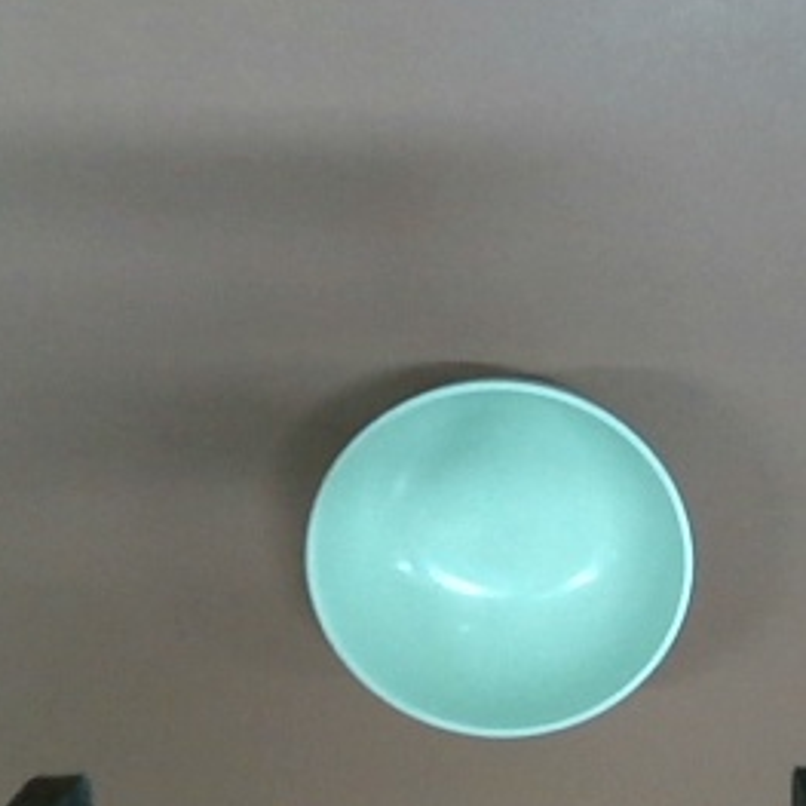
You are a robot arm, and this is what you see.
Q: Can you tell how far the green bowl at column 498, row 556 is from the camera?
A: 46.5 cm
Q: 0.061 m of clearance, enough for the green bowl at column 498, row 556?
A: no
